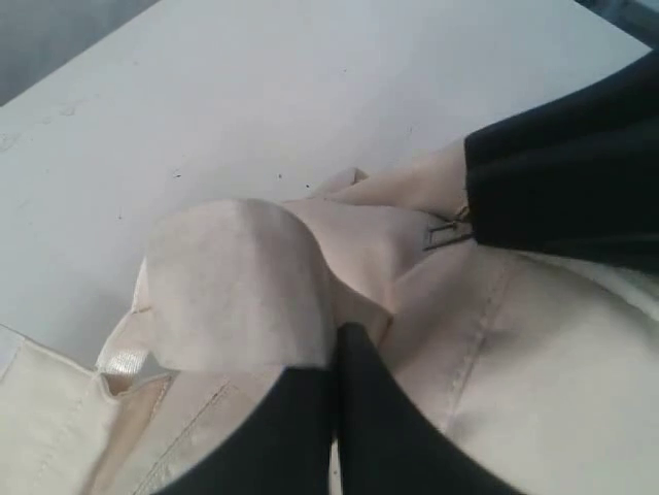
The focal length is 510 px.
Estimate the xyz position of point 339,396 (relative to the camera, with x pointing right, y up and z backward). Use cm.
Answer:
(0.2, -3.1, -9.3)

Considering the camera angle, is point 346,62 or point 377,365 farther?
point 346,62

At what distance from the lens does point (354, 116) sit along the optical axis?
46.4 cm

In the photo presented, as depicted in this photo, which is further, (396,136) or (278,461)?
(396,136)

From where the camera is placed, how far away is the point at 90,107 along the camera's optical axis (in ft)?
1.410

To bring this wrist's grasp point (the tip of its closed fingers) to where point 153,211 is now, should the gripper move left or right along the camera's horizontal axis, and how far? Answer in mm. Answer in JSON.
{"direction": "left", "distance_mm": 134}

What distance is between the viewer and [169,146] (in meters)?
0.420

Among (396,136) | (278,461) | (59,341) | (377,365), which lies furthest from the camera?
(396,136)

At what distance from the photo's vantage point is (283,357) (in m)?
0.103

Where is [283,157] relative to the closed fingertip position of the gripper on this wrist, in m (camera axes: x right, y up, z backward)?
(-0.039, 0.089, -0.311)

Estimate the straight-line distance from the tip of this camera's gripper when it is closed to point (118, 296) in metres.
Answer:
0.274

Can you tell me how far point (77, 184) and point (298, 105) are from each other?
7.67 inches

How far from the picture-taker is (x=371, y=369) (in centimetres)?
9.2

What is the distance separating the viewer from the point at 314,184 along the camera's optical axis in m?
0.421

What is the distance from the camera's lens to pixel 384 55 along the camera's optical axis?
509 mm

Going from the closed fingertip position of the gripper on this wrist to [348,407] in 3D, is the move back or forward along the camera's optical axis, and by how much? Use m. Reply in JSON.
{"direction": "back", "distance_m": 0.037}

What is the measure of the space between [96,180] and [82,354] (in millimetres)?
137

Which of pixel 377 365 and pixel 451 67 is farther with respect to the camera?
pixel 451 67

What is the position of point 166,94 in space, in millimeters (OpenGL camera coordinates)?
(-142, 115, -448)

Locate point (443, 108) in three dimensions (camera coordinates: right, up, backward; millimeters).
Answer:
(110, 110, -483)

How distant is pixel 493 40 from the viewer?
21.21 inches

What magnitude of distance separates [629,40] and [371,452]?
2.117 ft

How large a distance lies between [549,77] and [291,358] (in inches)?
20.15

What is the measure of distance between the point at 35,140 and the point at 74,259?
11.5 cm

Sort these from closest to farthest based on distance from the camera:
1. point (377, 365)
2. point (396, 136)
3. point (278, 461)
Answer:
point (278, 461), point (377, 365), point (396, 136)

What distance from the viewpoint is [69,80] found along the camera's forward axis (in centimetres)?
44.1

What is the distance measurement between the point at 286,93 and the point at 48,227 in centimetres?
22.7
